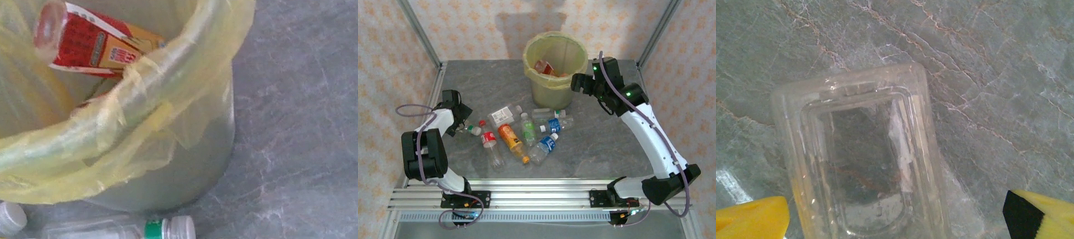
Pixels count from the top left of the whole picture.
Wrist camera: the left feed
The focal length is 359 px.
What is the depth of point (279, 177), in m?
0.41
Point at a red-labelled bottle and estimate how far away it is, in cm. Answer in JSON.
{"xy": [91, 39], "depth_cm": 35.3}
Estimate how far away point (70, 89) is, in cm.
45.0
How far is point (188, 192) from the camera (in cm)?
36.0
